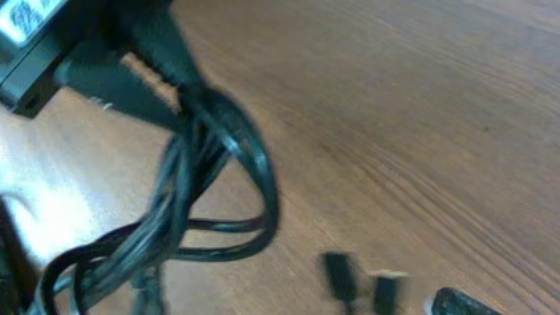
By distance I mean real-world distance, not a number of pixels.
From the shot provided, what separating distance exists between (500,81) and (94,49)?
43.5 cm

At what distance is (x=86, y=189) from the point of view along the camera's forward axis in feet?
1.555

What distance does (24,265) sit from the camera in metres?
0.426

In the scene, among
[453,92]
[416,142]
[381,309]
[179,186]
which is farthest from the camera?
[453,92]

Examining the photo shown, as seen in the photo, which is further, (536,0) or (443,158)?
(536,0)

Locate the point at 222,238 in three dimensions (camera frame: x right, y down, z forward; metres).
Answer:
(-0.056, 0.077, 0.410)

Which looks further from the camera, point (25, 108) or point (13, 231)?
point (13, 231)

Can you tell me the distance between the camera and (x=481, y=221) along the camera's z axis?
1.263 feet

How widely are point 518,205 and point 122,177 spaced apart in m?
0.389

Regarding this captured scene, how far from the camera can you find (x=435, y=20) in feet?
1.781

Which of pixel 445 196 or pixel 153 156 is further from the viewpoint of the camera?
pixel 153 156

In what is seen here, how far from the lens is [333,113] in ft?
1.579

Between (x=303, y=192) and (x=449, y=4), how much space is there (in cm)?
31.7

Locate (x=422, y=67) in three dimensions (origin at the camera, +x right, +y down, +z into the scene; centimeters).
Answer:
(15.7, -10.1, 50.0)

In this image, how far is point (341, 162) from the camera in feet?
1.446

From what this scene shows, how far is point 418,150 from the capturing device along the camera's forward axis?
0.436 m

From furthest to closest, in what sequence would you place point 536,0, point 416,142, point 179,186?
point 536,0
point 416,142
point 179,186

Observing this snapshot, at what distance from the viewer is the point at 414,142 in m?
0.442

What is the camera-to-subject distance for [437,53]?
50.9cm

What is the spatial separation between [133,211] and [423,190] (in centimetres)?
28.8

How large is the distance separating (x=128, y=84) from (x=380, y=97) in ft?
1.198

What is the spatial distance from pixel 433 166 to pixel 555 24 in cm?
23.5

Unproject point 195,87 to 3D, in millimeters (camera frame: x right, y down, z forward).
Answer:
(-34, -28, 170)
